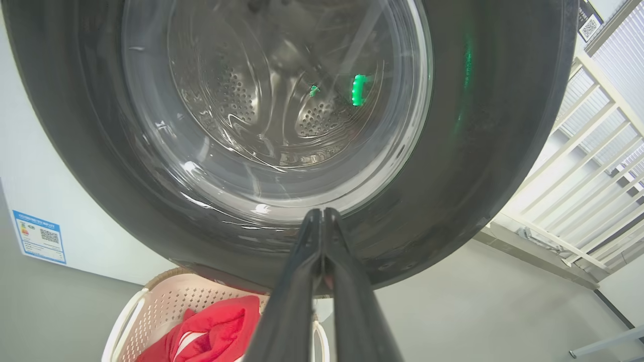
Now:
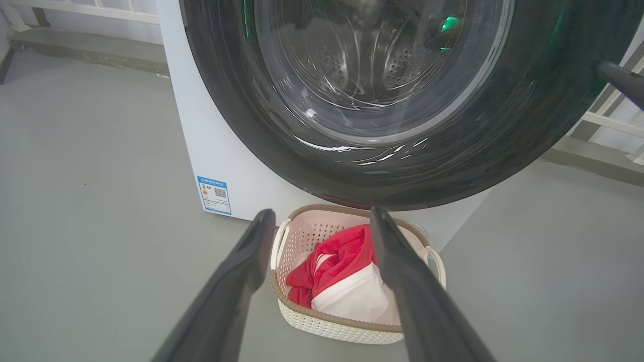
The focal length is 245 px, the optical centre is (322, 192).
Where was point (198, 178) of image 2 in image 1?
[15, 213]
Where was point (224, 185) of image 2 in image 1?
[56, 227]
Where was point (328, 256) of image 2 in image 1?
[196, 336]
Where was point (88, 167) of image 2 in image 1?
out of view
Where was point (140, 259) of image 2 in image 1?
out of view
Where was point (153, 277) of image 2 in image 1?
out of view
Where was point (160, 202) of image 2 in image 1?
out of view
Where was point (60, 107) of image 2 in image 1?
out of view
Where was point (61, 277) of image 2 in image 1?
out of view
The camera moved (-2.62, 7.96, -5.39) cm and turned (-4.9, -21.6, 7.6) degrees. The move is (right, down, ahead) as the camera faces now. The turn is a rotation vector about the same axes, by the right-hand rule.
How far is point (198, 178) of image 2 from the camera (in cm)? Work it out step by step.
In image 1: (15, 213)
Lens distortion: too large to triangulate
Depth by eye: about 54.1 cm
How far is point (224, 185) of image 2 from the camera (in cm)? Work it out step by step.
In image 1: (56, 227)
Lens distortion: too large to triangulate
Depth by eye: about 54.4 cm
